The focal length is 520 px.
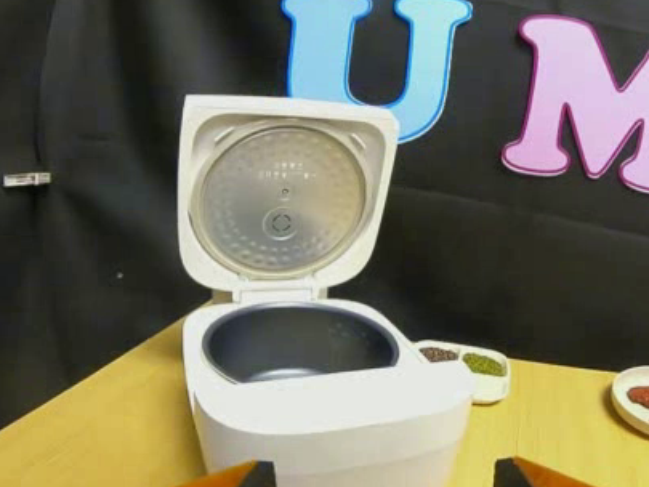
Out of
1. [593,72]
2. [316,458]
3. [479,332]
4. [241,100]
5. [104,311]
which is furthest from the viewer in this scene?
[104,311]

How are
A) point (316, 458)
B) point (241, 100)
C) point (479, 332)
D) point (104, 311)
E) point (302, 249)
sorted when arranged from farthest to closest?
1. point (104, 311)
2. point (479, 332)
3. point (302, 249)
4. point (241, 100)
5. point (316, 458)

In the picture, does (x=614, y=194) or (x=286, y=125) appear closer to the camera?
(x=286, y=125)

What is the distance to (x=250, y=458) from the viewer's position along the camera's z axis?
0.341 metres

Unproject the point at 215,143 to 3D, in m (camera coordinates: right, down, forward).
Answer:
(-0.113, -0.115, 0.507)

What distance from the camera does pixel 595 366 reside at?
2.723 ft

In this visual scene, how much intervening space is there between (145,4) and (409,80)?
0.566 meters

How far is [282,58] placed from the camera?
0.856 meters

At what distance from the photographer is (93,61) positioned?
931mm

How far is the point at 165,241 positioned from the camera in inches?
39.41

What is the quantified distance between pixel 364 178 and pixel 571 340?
55.2 cm

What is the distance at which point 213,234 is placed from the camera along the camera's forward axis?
57.1 centimetres

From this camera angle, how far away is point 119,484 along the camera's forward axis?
1.445 ft

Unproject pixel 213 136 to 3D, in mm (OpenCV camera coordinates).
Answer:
(-114, -122, 503)

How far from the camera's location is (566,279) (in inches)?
32.17

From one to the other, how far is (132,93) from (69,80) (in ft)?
0.531

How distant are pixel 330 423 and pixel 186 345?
0.213 meters

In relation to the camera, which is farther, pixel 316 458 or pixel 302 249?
pixel 302 249

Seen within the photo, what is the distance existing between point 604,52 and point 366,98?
1.386 feet

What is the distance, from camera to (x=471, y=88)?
78.9 cm

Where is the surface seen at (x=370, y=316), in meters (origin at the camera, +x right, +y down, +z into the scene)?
(0.054, 0.099, 0.604)

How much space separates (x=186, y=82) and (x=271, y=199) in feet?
1.606

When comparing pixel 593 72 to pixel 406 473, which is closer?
pixel 406 473
